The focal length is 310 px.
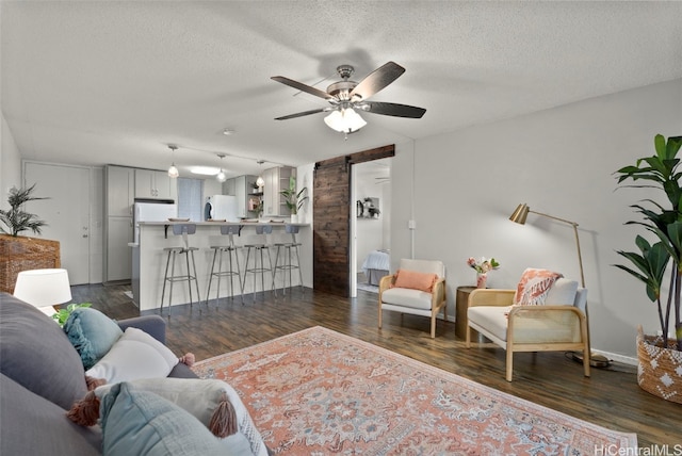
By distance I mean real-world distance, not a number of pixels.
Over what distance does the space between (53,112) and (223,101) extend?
2.02 m

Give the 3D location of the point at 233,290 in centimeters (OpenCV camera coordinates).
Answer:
(-189, 110, 538)

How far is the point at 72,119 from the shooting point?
362cm

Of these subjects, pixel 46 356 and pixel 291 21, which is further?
pixel 291 21

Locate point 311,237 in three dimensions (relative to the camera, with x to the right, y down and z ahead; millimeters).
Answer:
(-588, 182, 6129)

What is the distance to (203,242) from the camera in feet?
16.6

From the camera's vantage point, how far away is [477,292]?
3238mm

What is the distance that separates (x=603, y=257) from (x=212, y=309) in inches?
189

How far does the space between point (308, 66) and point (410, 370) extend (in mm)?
2661

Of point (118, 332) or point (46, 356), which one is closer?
point (46, 356)

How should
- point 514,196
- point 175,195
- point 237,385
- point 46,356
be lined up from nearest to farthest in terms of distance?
point 46,356 → point 237,385 → point 514,196 → point 175,195

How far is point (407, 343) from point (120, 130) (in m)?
4.48

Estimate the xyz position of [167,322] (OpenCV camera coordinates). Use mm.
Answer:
(-2225, 1212, 3922)

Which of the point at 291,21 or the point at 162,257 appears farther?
the point at 162,257

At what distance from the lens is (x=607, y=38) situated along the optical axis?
2.07 meters

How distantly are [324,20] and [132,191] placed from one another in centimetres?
643

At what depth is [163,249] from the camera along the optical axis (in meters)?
4.60

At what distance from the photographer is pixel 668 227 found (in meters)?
2.20

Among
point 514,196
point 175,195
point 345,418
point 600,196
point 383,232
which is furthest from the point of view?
point 383,232

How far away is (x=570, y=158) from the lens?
124 inches

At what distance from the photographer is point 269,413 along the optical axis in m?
2.02

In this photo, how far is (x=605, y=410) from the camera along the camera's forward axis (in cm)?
208

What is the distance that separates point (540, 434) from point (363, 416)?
3.48ft
